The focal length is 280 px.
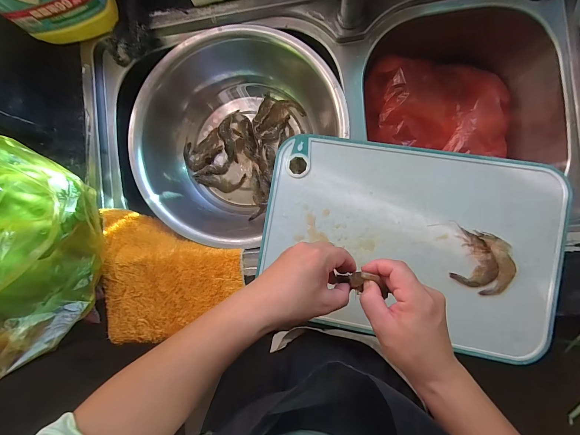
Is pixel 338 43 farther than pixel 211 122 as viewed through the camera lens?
No

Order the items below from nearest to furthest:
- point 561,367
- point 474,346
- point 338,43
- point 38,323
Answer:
point 38,323 → point 474,346 → point 338,43 → point 561,367

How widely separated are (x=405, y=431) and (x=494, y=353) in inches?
12.06

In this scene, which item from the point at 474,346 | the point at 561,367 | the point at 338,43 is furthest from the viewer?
the point at 561,367

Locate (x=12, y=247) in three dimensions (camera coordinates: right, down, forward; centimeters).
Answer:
(-31.4, 3.4, 31.6)

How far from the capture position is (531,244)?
387 mm

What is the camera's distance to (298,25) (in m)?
0.450

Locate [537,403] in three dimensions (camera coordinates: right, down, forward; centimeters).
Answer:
(48.5, 36.4, 54.8)

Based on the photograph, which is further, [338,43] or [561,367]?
[561,367]

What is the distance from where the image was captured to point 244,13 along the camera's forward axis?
45.3cm

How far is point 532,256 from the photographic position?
1.262ft

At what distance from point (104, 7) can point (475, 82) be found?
644mm

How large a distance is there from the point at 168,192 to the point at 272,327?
1.129 feet

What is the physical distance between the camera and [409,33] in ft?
1.728

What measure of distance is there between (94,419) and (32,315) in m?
0.197

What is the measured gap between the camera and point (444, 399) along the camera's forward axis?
9.78 inches

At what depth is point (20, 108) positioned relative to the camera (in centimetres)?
44.3

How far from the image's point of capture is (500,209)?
39.4 cm

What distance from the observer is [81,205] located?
0.375 meters

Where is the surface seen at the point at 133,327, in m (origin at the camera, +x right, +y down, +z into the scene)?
(-0.251, 0.177, 0.449)

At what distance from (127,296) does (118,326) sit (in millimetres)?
50

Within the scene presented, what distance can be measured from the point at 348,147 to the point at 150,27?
1.249 ft

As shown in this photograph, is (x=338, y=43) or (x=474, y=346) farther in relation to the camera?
(x=338, y=43)
